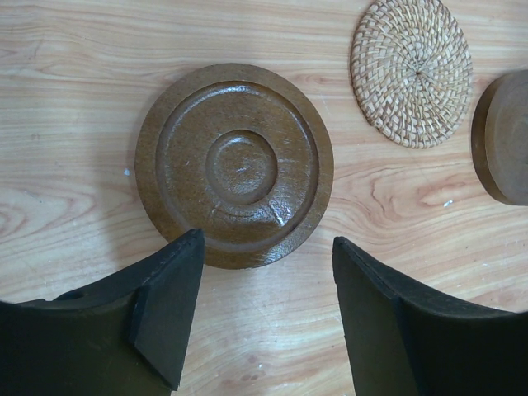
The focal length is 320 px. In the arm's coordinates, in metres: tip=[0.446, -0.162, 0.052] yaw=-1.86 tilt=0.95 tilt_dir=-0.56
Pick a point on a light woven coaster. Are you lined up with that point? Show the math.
Light woven coaster: pixel (411, 68)
Spot straight below the gripper: (249, 236)
Error right in the image: about 0.114 m
Error up in the image: about 0.115 m
Image right, in the arm's axes = (cos(yaw), sin(yaw)) = (cos(-1.86), sin(-1.86)) = (-0.285, -0.958)
Image up, in the arm's axes = (-sin(yaw), cos(yaw)) = (0.958, -0.285)
Move = error right * image right + error up * image up = 0.114 * (-0.285, -0.958) + 0.115 * (0.958, -0.285) = (0.078, -0.142) m
New position = tip + move = (0.446, -0.162) + (0.078, -0.142) = (0.524, -0.304) m
Length of the move = sqrt(0.078^2 + (-0.142)^2) = 0.162 m
Lined up (within 0.02 m)? 0.162 >= 0.02, so no
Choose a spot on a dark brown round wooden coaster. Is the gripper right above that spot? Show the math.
Dark brown round wooden coaster: pixel (235, 157)
Spot straight below the gripper: (249, 236)
Error right in the image: about -0.009 m
Error up in the image: about 0.042 m
Image right, in the arm's axes = (cos(yaw), sin(yaw)) = (cos(-1.86), sin(-1.86)) = (-0.285, -0.958)
Image up, in the arm's axes = (-sin(yaw), cos(yaw)) = (0.958, -0.285)
Move = error right * image right + error up * image up = -0.009 * (-0.285, -0.958) + 0.042 * (0.958, -0.285) = (0.043, -0.003) m
New position = tip + move = (0.446, -0.162) + (0.043, -0.003) = (0.489, -0.165) m
Length of the move = sqrt(0.043^2 + (-0.003)^2) = 0.043 m
Lined up (within 0.02 m)? 0.043 >= 0.02, so no
